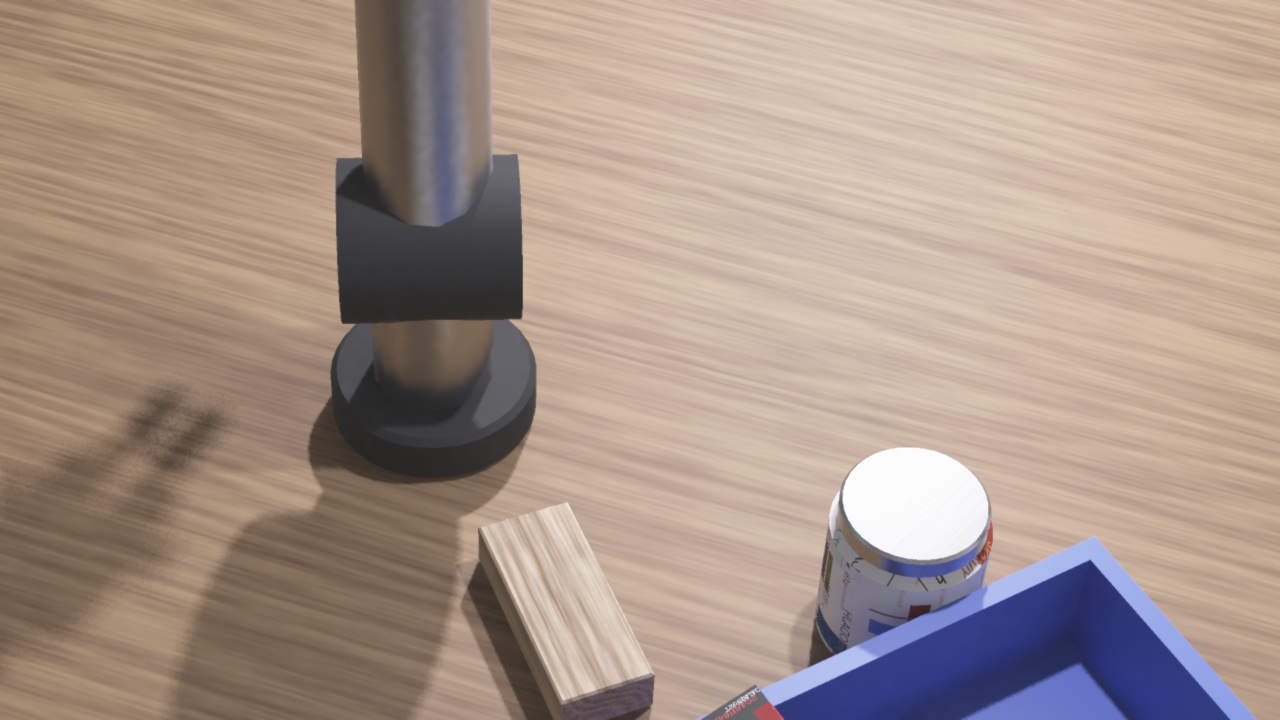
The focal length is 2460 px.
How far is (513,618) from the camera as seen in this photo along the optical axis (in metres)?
1.38

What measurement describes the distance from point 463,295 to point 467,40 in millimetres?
150

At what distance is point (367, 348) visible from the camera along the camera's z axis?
148.7 centimetres

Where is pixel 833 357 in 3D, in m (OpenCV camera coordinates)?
(0.121, -0.002, 1.546)

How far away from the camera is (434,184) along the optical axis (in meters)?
1.34

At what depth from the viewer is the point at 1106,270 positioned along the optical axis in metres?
1.61

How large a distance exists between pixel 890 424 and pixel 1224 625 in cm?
23.5

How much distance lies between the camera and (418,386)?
56.73 inches

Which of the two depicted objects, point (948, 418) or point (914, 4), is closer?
point (948, 418)

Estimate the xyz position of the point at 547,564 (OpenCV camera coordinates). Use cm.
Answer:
(-5.2, 11.5, 138.5)

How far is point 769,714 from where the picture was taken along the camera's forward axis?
4.043 ft

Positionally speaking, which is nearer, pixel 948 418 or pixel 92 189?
pixel 948 418

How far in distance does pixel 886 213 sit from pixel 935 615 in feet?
1.31

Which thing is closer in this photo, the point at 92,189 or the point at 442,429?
the point at 442,429

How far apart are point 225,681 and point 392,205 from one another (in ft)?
0.91

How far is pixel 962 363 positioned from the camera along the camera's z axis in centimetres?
154.7

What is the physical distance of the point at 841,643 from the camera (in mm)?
1367
